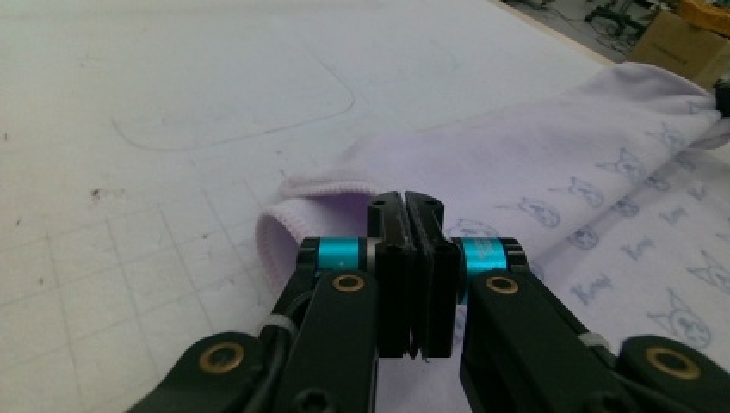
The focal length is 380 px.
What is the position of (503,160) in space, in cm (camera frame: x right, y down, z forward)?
(7.5, -2.5, 20.3)

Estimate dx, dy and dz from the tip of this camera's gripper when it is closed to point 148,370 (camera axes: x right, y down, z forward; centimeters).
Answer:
(-7.9, 4.5, 0.5)

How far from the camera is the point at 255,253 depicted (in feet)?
0.51

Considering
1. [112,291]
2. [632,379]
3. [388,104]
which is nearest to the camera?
[632,379]

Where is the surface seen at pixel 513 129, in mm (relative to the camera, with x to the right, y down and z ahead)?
(90, -46, 226)

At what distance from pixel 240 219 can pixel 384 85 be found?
164 mm

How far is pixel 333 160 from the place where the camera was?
205 mm

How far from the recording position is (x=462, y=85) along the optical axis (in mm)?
307

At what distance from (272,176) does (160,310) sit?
3.22 inches

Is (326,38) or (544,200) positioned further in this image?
(326,38)

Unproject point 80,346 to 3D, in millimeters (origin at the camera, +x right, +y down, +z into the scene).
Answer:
(-92, 45, 119)

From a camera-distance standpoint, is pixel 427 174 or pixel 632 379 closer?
pixel 632 379

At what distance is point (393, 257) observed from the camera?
3.14 inches

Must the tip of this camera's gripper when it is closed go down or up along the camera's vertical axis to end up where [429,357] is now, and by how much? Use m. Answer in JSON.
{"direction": "down", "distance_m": 0.025}

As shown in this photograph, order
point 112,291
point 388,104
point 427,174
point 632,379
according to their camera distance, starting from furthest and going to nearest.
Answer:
point 388,104 → point 427,174 → point 112,291 → point 632,379

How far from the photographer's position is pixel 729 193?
27.7cm

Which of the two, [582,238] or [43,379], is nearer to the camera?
[43,379]

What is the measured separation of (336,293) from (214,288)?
92 millimetres

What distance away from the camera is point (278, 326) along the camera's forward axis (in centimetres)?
6.7

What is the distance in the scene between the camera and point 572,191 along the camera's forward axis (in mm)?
201

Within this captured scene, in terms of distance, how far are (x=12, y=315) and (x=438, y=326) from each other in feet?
0.45

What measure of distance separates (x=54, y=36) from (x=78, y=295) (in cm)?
19.9

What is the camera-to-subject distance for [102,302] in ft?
0.43

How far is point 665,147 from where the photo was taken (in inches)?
9.96

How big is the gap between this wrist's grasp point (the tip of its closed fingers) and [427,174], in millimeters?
74

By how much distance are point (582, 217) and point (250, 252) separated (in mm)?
165

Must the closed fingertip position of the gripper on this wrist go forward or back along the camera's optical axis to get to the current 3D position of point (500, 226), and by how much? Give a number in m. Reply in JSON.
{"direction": "forward", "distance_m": 0.051}
